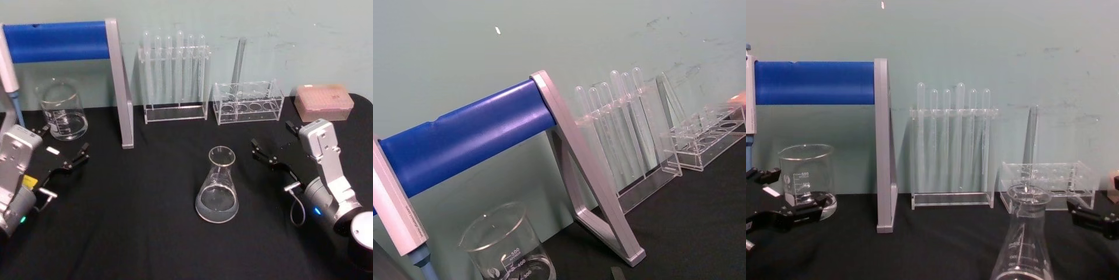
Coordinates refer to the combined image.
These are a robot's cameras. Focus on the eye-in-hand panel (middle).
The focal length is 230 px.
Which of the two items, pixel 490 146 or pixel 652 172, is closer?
pixel 490 146

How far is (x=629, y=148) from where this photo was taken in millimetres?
490

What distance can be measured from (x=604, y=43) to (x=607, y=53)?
2.3cm

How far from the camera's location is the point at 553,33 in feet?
1.480

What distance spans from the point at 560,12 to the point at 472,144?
331 millimetres

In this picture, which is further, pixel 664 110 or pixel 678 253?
pixel 664 110

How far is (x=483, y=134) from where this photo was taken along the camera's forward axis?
0.266m

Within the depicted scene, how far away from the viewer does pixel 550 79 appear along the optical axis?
0.301 metres

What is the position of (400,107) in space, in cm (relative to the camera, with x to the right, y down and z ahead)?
(-26.2, -4.8, 37.3)

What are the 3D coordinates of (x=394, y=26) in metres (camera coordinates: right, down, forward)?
(-0.262, -0.174, 0.360)

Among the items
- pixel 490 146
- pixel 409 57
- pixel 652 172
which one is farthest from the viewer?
pixel 652 172

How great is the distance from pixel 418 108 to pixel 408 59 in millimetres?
79

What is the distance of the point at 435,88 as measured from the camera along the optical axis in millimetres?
388

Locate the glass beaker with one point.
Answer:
(508, 245)

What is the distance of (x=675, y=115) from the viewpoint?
1.836 ft

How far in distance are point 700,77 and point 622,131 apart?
0.320 meters

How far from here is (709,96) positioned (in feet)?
2.064

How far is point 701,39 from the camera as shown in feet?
1.949
